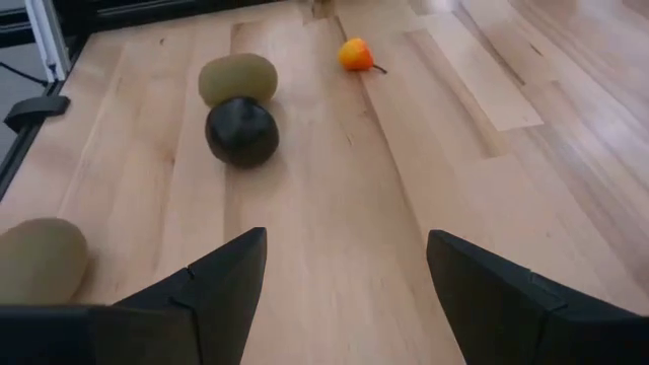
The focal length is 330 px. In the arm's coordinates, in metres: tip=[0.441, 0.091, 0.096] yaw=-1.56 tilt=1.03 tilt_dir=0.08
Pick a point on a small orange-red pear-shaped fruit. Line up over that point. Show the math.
Small orange-red pear-shaped fruit: pixel (355, 57)
Going straight down, the gripper lands at: (360, 330)
Gap right in the picture ≈ 0.013 m
Gap up in the picture ≈ 0.251 m
Picture right, in the arm's axes = (cos(yaw), sin(yaw)) = (cos(-1.56), sin(-1.56)) = (0.011, -1.000)
Picture up, in the arm's axes = (-sin(yaw), cos(yaw)) = (1.000, 0.011)
Move = gap right * picture right + gap up * picture up = 0.013 * (0.011, -1.000) + 0.251 * (1.000, 0.011) = (0.251, -0.010) m
New position = tip + move = (0.441, 0.091) + (0.251, -0.010) = (0.692, 0.081) m
Length of the move = sqrt(0.251^2 + (-0.010)^2) = 0.251 m
Lined up before the move (within 0.02 m)? 0.251 >= 0.02, so no
